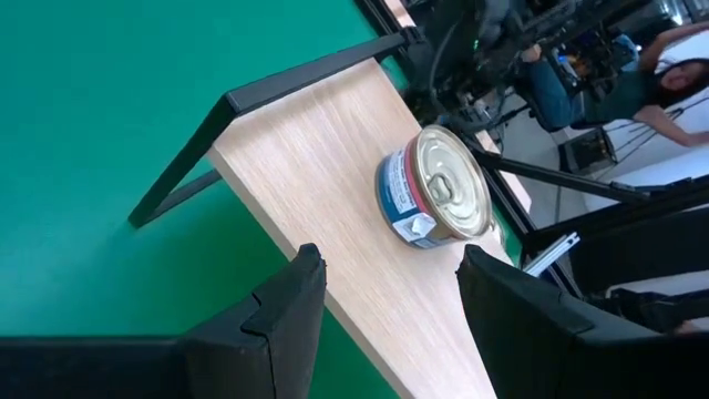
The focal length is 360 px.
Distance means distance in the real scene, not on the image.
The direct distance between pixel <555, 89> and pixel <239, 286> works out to 207.4cm.
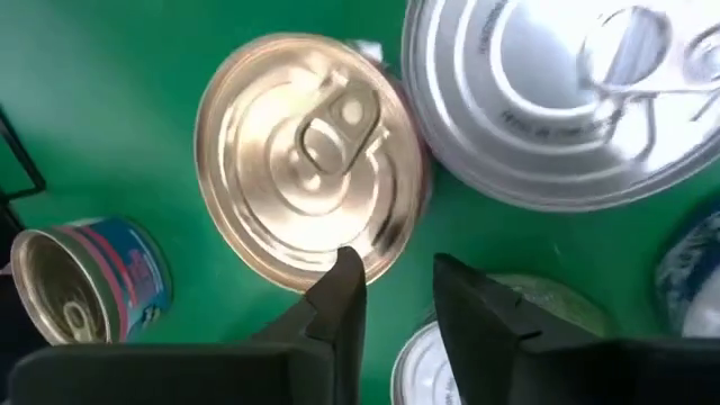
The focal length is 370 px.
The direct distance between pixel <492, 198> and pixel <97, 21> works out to 23.7cm.
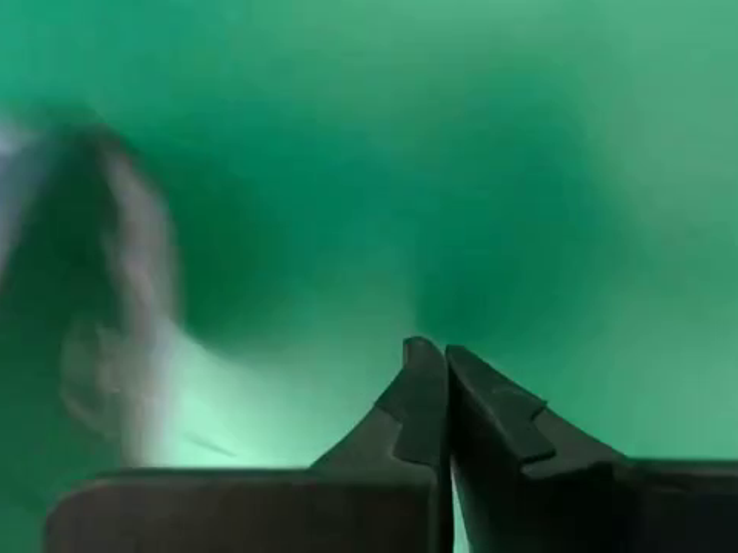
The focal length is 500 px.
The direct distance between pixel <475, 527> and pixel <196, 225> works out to 9.5cm.
